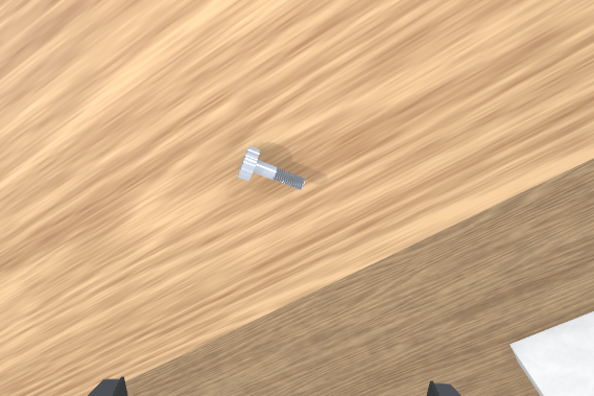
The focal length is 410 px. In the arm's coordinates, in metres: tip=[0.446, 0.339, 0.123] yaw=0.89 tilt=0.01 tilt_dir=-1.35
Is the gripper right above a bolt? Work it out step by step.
Bolt: at (266, 170)
Where the gripper would land: (281, 183)
Error right in the picture ≈ -0.008 m
Error up in the picture ≈ 0.013 m
Picture right, in the arm's axes = (cos(yaw), sin(yaw)) = (cos(0.89), sin(0.89)) = (0.629, 0.777)
Picture up, in the arm's axes = (-sin(yaw), cos(yaw)) = (-0.777, 0.629)
Move = error right × picture right + error up × picture up = -0.008 × (0.629, 0.777) + 0.013 × (-0.777, 0.629) = (-0.015, 0.002) m
New position = tip + move = (0.446, 0.339) + (-0.015, 0.002) = (0.431, 0.341) m
Distance to move = √((-0.015)² + 0.002²) = 0.015 m
Lined up (within 0.02 m)? 0.015 < 0.02, so yes
